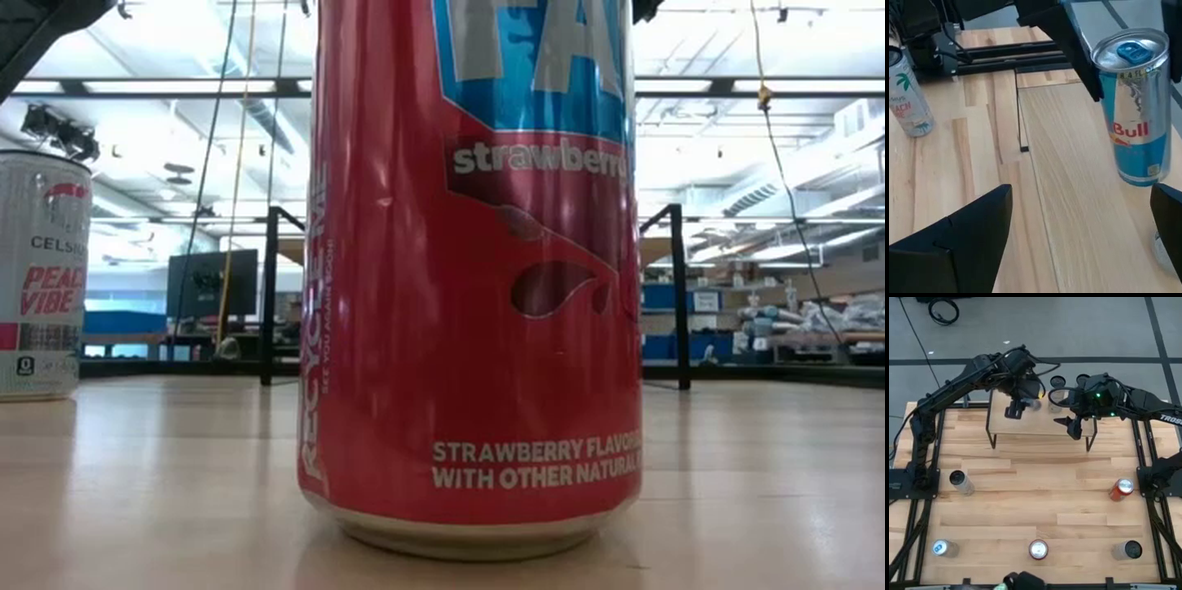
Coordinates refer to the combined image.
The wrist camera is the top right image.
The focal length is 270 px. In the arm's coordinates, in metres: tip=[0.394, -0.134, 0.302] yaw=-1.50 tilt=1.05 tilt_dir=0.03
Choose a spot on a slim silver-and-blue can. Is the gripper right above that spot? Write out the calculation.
Slim silver-and-blue can: at (1136, 110)
Where the gripper would land: (1058, 283)
Gap right in the picture ≈ 0.045 m
Gap up in the picture ≈ 0.085 m
Picture right, in the arm's axes = (cos(yaw), sin(yaw)) = (cos(-1.50), sin(-1.50)) = (0.071, -0.997)
Picture up, in the arm's axes = (-sin(yaw), cos(yaw)) = (0.997, 0.071)
Move = gap right * picture right + gap up * picture up = 0.045 * (0.071, -0.997) + 0.085 * (0.997, 0.071) = (0.088, -0.039) m
New position = tip + move = (0.394, -0.134) + (0.088, -0.039) = (0.482, -0.173) m
Length of the move = sqrt(0.088^2 + (-0.039)^2) = 0.096 m
Lined up (within 0.02 m)? 0.096 >= 0.02, so no
